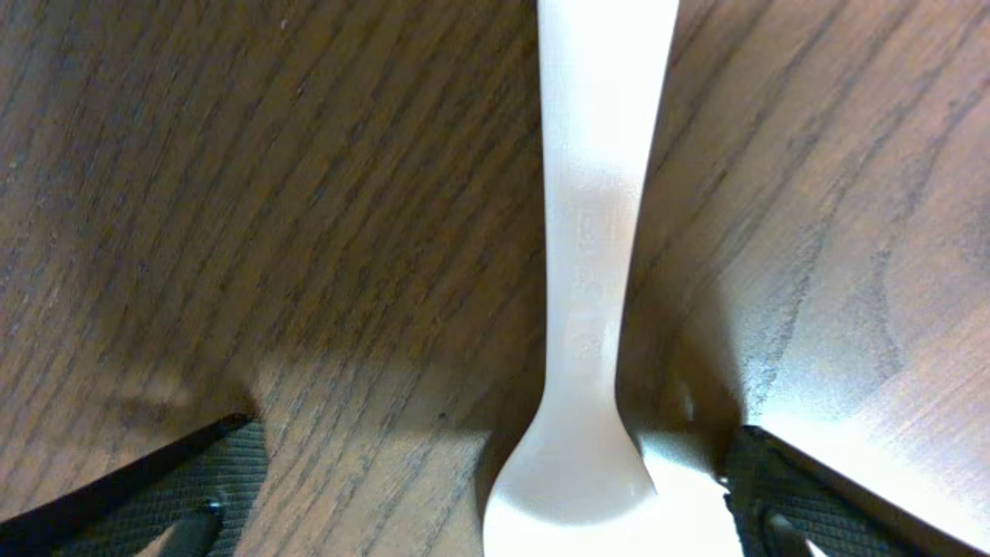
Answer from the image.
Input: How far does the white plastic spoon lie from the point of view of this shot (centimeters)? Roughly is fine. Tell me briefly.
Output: That's 9 centimeters.
